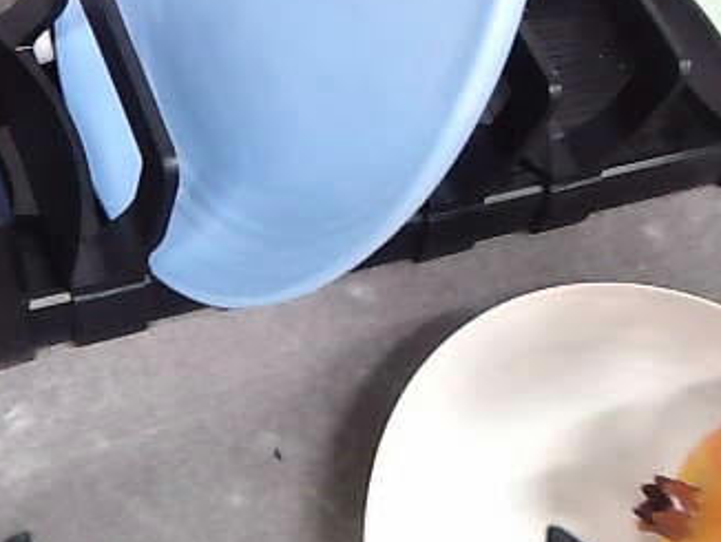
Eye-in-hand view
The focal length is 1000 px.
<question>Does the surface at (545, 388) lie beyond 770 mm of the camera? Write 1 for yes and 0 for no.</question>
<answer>0</answer>
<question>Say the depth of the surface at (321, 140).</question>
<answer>28.2 cm</answer>
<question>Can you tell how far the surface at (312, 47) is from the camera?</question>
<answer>28.5 cm</answer>
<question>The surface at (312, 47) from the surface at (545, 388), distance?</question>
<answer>14.3 cm</answer>
